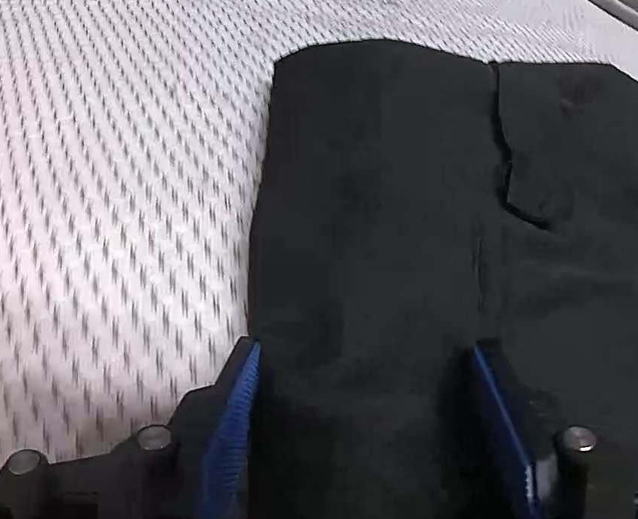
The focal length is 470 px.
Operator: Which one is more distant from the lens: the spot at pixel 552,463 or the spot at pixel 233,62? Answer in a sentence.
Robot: That would be the spot at pixel 233,62.
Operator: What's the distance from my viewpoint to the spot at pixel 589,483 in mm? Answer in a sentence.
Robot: It's about 64 mm away.
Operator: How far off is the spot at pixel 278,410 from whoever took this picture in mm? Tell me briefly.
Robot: 135 mm, roughly.
